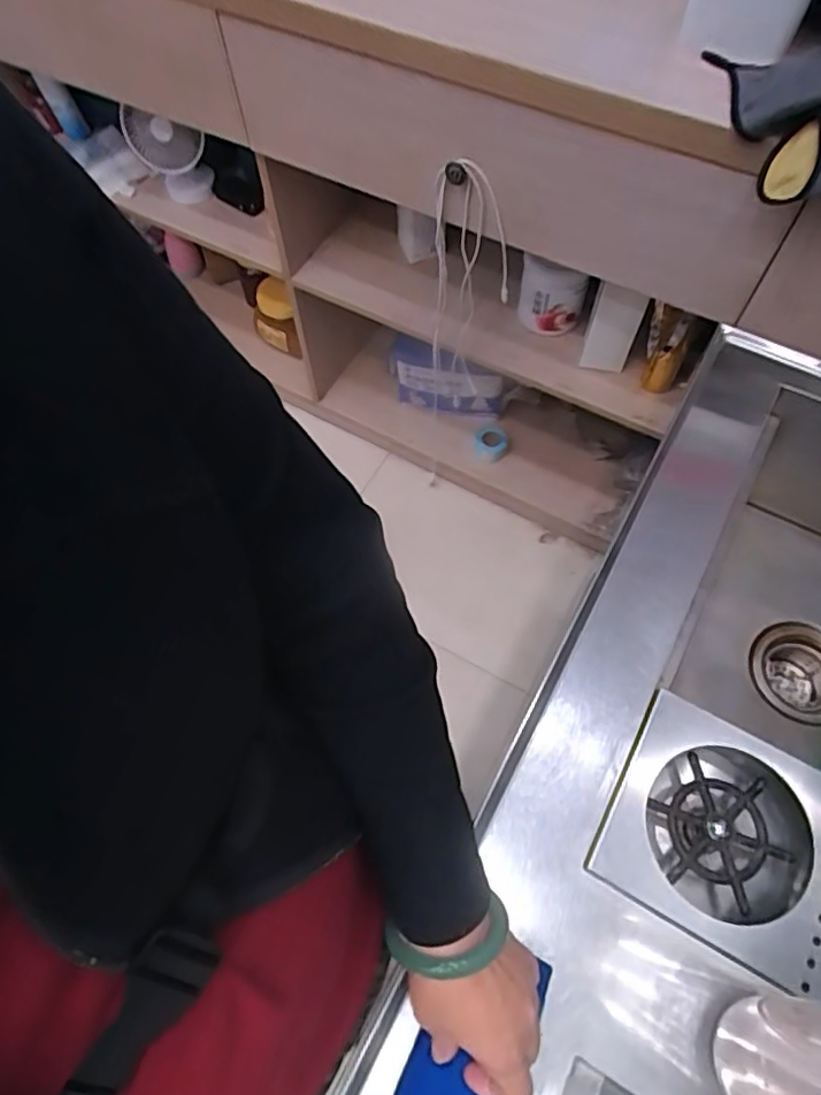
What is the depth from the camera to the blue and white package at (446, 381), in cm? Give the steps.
Opposite edges: (389, 361), (502, 402)
Physical size parallel to the image plane ≈ 25.3 cm
Apparent size = √((502 - 389)² + (402 - 361)²) = 120 px
Focal length ≈ 640 px
Depth = focal length × physical size / apparent size = 640 × 25.3 / 120 = 134.9 cm
